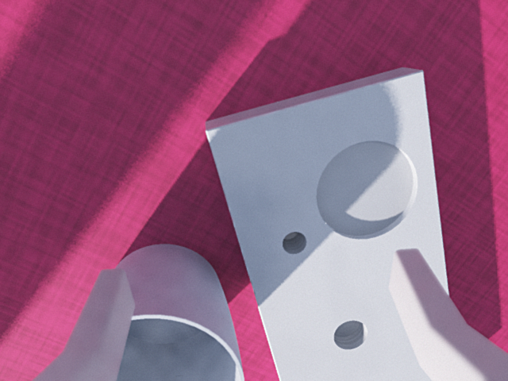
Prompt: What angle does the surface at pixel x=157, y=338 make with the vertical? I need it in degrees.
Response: 90 degrees

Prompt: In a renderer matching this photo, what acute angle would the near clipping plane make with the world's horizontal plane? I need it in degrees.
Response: 20 degrees

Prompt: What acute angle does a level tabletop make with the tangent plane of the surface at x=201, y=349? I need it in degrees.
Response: 83 degrees

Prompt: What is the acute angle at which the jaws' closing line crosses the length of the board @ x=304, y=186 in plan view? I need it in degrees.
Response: 79 degrees

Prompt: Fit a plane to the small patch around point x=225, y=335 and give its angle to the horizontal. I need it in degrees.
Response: 89 degrees

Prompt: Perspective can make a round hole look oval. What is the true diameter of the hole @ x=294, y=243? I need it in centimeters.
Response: 1 centimeter

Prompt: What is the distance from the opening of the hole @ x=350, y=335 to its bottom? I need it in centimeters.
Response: 1 centimeter

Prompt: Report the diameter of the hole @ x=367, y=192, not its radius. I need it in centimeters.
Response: 4 centimeters

